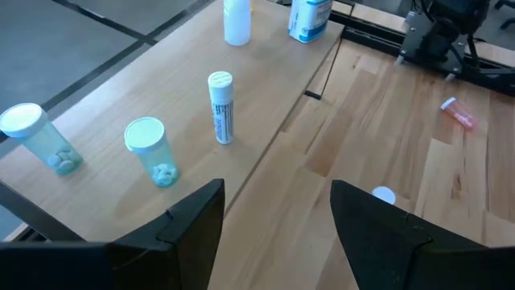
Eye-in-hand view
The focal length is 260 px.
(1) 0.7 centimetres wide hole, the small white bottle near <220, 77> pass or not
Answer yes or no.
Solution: No.
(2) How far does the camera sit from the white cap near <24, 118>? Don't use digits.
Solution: Eighteen centimetres.
